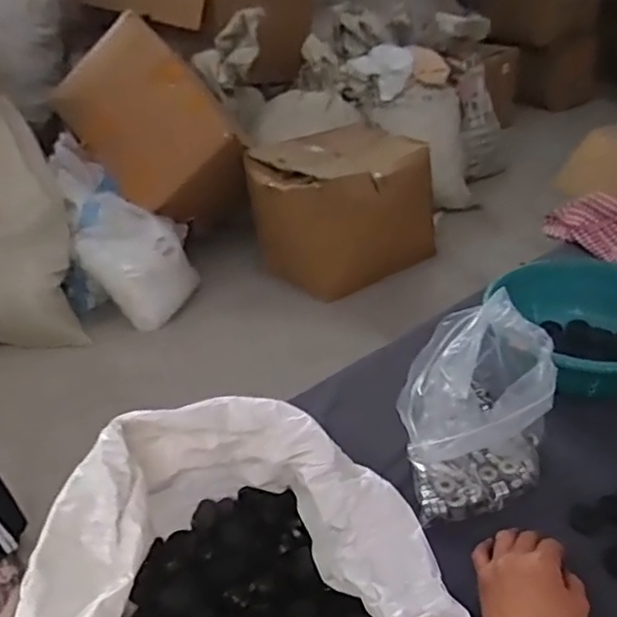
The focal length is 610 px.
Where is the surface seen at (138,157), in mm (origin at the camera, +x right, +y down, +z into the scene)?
(-460, -404, 2009)

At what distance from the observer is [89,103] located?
2.06 metres

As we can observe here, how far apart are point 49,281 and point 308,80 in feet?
4.21

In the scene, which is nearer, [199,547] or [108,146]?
[199,547]

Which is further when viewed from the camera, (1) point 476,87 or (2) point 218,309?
(1) point 476,87

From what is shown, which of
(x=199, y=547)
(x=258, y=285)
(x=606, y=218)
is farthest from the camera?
(x=258, y=285)

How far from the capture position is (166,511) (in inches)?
27.82

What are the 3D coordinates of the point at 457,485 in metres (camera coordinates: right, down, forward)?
(0.146, 0.174, 0.571)

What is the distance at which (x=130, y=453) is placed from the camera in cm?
52.4

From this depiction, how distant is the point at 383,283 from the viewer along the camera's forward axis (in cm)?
200.6

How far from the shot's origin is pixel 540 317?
33.52 inches

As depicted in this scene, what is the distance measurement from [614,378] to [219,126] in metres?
1.55

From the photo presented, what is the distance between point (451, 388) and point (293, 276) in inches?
60.86

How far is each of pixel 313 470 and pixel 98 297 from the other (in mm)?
1650

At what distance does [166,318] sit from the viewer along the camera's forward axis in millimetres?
1918

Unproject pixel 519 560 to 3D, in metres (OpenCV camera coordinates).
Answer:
(0.169, 0.203, 0.449)

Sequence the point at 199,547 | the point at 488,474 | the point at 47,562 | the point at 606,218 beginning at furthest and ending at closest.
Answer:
1. the point at 606,218
2. the point at 199,547
3. the point at 488,474
4. the point at 47,562

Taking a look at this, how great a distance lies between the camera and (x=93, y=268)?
6.379 feet

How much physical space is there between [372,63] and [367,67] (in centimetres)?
2.7

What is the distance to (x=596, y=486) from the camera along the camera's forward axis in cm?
56.4

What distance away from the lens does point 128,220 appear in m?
1.93

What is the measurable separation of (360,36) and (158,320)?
148.0 centimetres

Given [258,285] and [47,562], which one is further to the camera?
[258,285]
